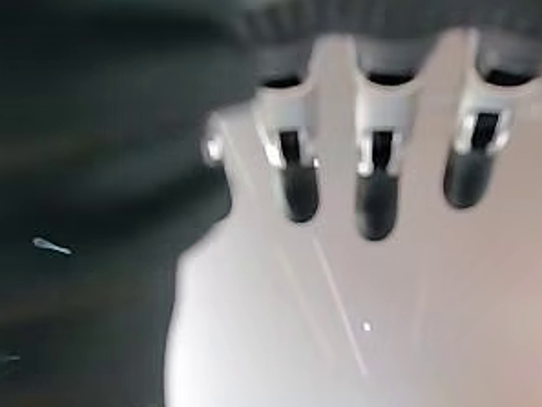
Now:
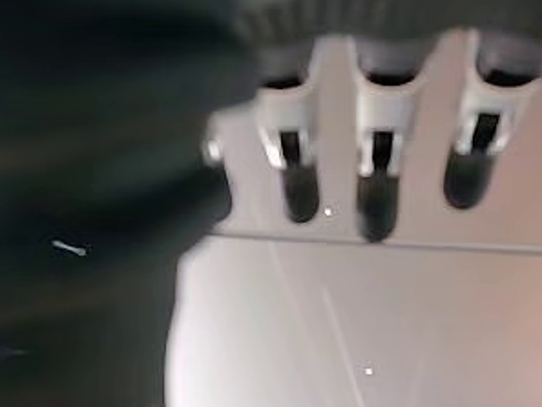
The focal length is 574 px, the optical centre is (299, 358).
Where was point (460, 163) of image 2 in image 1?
on the gripper
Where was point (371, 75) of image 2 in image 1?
on the gripper
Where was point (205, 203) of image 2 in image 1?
on the gripper
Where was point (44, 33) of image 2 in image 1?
on the gripper
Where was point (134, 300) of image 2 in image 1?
on the gripper
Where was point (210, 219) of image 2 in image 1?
on the gripper
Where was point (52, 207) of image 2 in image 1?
on the gripper
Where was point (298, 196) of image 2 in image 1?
on the gripper
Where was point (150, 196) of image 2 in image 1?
on the gripper
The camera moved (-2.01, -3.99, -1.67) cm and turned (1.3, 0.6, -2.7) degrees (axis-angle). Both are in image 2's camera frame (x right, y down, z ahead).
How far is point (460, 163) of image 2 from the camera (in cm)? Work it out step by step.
In image 1: it moves with the camera, so can't triangulate
Depth: about 16.8 cm
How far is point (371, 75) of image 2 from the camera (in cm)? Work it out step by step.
In image 1: it moves with the camera, so can't triangulate
Depth: about 15.2 cm
